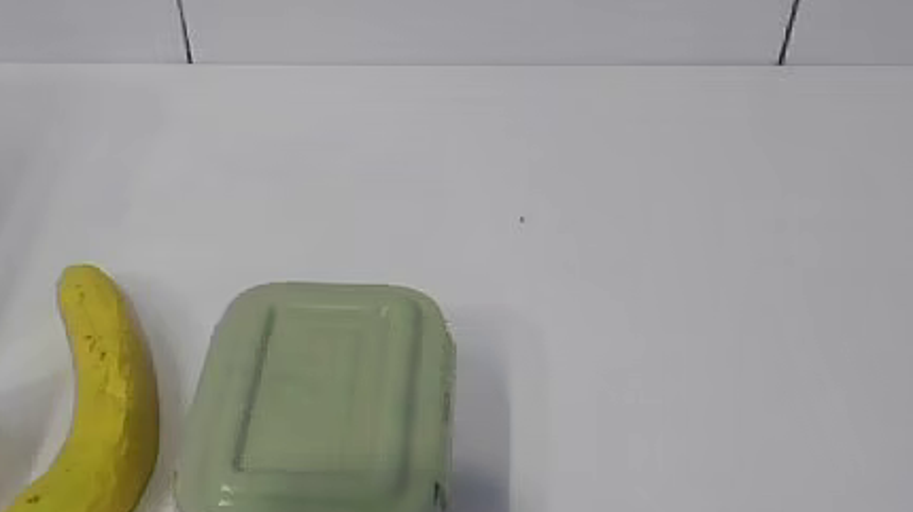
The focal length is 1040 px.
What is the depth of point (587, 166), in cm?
61.3
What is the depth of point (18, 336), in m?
0.539
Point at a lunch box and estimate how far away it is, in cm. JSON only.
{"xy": [317, 423], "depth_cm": 41.0}
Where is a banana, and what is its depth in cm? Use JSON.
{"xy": [81, 462], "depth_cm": 43.4}
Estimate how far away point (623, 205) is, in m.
0.587
